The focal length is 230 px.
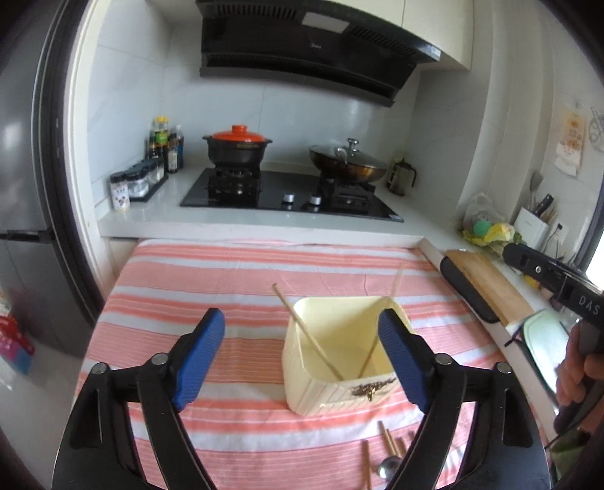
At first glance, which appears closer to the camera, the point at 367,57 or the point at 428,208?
the point at 367,57

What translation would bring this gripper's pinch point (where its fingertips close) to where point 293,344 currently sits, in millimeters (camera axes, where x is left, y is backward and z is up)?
(8, -138, -81)

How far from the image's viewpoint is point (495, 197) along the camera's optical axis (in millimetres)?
726

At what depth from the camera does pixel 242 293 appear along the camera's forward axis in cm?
45.3

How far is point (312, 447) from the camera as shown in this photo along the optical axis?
22.8cm

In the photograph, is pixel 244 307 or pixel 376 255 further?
pixel 376 255

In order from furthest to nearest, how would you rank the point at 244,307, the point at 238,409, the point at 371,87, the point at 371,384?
the point at 371,87
the point at 244,307
the point at 238,409
the point at 371,384

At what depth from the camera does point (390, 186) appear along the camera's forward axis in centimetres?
113.7

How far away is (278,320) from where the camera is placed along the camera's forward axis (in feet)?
1.351

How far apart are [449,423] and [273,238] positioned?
585mm

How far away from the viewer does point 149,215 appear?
54.6cm

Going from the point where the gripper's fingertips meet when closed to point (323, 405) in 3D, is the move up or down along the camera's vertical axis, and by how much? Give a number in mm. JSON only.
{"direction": "down", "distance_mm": 162}

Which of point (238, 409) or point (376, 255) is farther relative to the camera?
point (376, 255)

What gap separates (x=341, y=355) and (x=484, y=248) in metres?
0.805

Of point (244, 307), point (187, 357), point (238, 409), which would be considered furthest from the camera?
point (244, 307)

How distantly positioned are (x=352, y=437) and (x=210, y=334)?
293mm

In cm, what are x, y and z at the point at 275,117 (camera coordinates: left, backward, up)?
(11.0, -94.5, 60.9)

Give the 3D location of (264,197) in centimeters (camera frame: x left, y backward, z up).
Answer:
(11.4, -74.2, 17.0)

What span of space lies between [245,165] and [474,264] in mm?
823

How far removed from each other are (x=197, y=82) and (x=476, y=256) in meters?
1.323

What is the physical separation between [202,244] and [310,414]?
466 millimetres

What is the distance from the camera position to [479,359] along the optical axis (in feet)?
1.197

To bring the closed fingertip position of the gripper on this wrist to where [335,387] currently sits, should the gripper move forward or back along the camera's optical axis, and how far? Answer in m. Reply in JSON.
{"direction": "forward", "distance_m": 0.081}

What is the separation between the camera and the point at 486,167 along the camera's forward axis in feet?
2.327

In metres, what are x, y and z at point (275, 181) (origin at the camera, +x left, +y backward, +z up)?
(0.097, -0.898, 0.269)

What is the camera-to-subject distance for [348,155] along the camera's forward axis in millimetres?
776

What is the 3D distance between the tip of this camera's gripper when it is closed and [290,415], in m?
0.241
